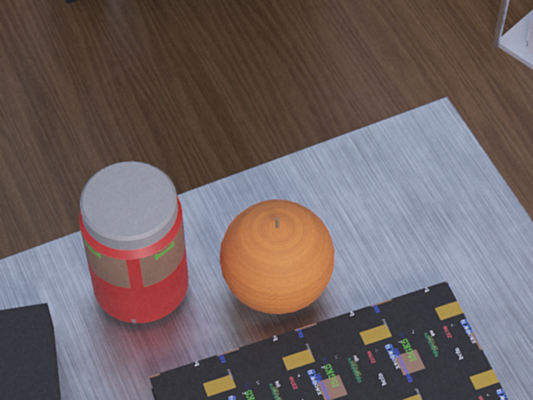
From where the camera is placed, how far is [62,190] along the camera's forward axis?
2.06 m

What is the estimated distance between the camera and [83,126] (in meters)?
2.14

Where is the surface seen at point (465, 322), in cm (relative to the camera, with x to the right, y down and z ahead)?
(13.6, 8.4, 88.8)

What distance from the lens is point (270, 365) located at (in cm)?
86.9

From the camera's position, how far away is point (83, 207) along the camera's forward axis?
0.83 m

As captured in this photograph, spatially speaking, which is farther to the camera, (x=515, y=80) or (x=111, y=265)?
(x=515, y=80)

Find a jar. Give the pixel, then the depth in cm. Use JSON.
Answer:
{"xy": [134, 242], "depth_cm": 82.2}

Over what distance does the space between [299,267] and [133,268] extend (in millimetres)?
110

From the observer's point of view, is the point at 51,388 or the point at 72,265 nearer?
the point at 51,388

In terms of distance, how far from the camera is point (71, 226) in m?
2.02

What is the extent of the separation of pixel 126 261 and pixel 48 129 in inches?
52.64

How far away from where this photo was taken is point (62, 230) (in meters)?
2.02

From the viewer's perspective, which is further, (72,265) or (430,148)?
(430,148)

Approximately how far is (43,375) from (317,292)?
0.626 feet

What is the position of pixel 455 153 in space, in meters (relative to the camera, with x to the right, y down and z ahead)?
(0.145, -0.035, 0.992)

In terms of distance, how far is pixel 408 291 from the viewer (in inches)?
36.31

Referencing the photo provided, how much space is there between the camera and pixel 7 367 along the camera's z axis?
0.85m

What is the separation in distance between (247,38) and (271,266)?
1430mm
